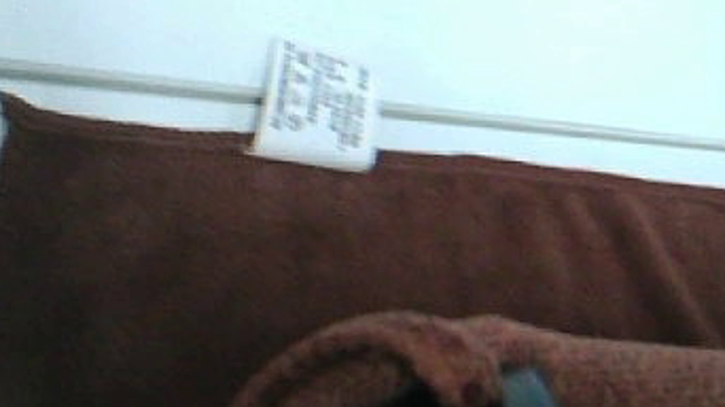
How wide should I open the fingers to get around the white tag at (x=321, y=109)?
3 cm.

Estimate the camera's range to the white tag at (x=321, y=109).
24 cm.

